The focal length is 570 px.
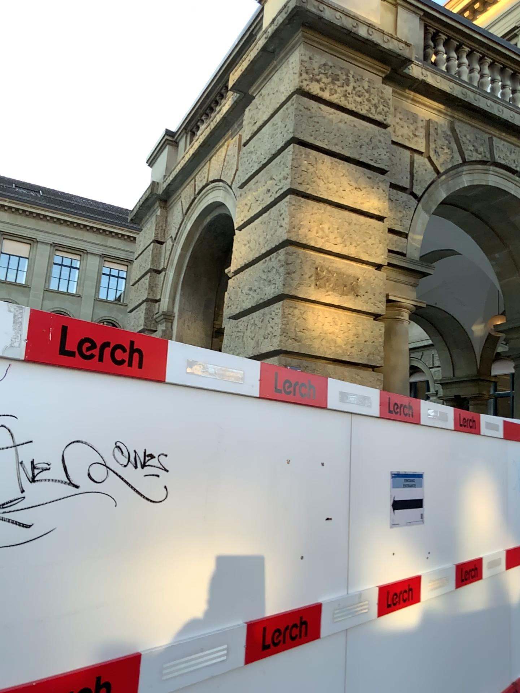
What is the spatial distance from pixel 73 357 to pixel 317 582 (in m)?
1.60

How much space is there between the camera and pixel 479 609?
4.07 meters

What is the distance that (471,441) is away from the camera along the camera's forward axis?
411 centimetres

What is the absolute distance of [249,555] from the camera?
2264 millimetres

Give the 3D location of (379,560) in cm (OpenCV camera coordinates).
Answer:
(64, 117, 304)

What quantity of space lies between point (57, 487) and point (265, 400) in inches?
38.5

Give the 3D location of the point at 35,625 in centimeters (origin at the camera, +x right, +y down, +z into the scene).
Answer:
(-61, 78, 157)

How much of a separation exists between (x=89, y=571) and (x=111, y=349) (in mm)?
671

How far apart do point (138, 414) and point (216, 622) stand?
0.85 metres

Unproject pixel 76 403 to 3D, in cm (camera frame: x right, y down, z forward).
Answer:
(-55, 19, 172)

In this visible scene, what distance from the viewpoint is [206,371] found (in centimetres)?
214

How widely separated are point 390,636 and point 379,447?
3.30ft

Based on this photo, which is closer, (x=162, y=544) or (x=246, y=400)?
(x=162, y=544)

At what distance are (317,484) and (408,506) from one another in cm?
98

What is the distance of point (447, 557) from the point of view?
12.2ft

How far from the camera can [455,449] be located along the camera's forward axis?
153 inches

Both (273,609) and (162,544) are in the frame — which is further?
(273,609)

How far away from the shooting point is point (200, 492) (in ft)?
6.84

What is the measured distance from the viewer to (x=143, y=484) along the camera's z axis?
189 cm

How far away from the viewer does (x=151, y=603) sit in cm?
188
